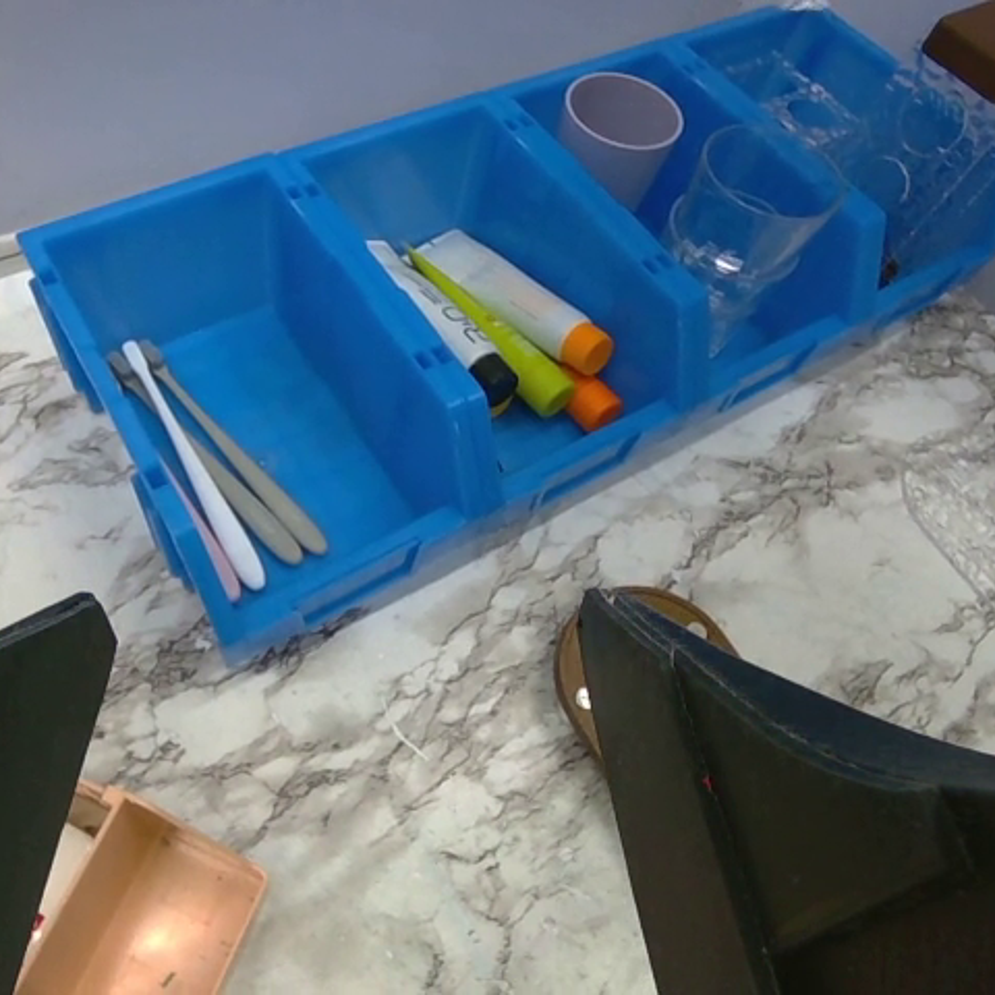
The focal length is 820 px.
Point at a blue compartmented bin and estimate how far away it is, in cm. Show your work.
Position in the image: (239, 268)
Edges: (463, 100), (621, 463)
Size in the image = √((621 − 463)² + (463 − 100)²) = 396 px
True size ≈ 24.8 cm
Distance from the camera = focal length × true size ÷ size in the image = 820 × 24.8 ÷ 396 = 51.4 cm
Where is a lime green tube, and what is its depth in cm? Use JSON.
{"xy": [544, 384], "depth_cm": 49.3}
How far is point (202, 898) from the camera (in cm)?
37.5
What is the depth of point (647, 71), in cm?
56.4
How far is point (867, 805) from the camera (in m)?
0.064
